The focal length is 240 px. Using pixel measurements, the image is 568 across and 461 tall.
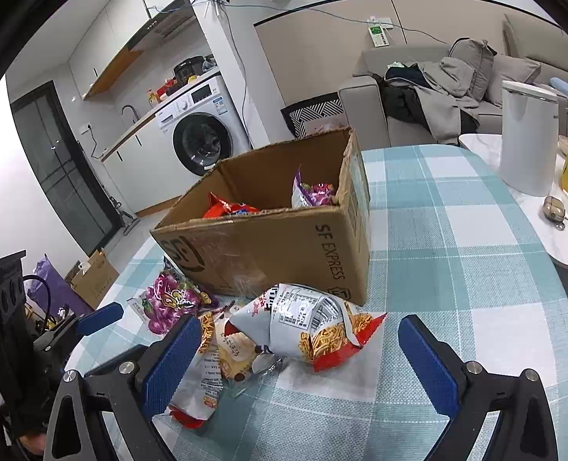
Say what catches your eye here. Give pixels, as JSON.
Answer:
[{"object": "side table", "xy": [561, 246]}, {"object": "white canister", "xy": [530, 137]}]

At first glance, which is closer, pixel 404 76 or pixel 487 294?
pixel 487 294

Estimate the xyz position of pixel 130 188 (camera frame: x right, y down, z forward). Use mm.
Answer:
(-1879, -543, 2454)

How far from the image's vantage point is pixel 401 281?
0.694ft

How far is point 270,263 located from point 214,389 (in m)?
0.12

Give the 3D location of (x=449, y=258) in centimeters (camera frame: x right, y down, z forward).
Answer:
(17.5, 2.7, 20.7)

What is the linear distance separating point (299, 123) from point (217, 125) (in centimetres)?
82.1

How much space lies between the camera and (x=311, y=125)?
2.06 meters

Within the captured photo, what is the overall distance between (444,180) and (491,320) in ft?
0.82

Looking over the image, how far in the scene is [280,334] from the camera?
151 mm

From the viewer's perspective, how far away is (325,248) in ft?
0.55

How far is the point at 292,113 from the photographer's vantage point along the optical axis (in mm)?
2011

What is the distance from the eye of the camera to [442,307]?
17.1 cm

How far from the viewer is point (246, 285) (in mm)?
241

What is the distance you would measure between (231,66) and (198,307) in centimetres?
157.7

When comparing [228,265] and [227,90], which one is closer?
[228,265]

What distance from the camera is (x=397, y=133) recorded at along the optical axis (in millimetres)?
1159

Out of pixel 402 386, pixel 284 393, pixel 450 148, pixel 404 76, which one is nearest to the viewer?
pixel 402 386
